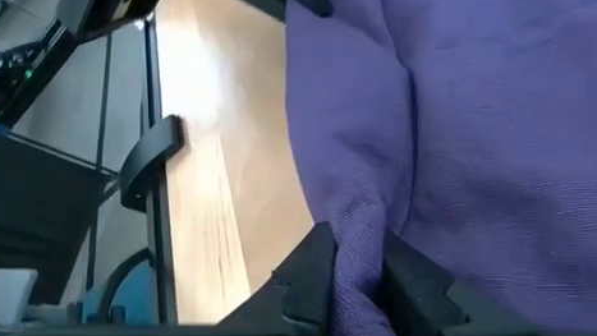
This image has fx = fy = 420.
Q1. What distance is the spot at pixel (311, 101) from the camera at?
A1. 129 millimetres

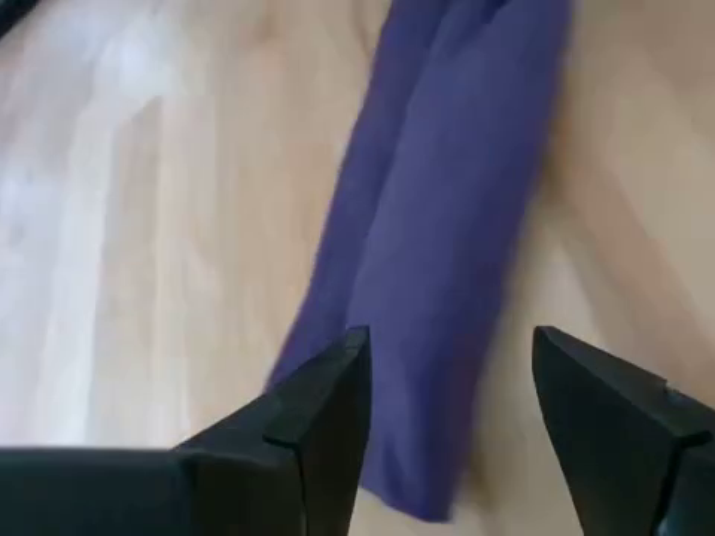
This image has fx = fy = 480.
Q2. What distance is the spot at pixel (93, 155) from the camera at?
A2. 354 millimetres

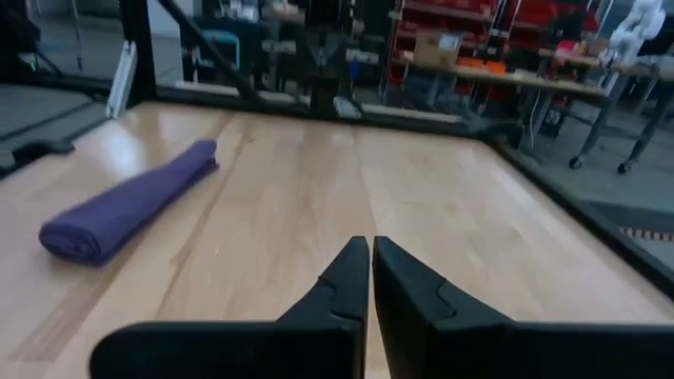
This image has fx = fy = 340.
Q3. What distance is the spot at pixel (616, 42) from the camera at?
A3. 2512 millimetres

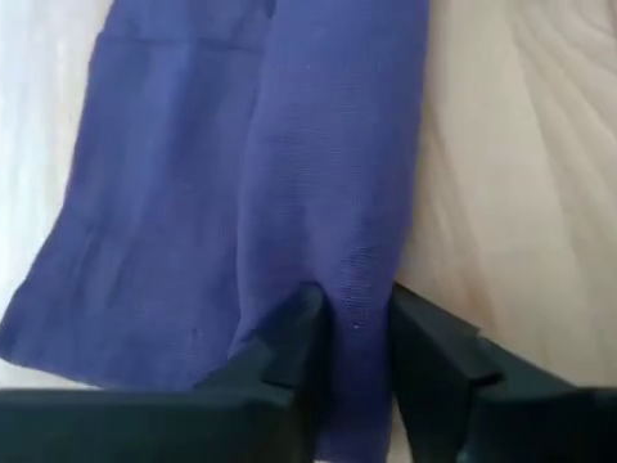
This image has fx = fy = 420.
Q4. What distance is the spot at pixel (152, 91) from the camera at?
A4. 137 millimetres

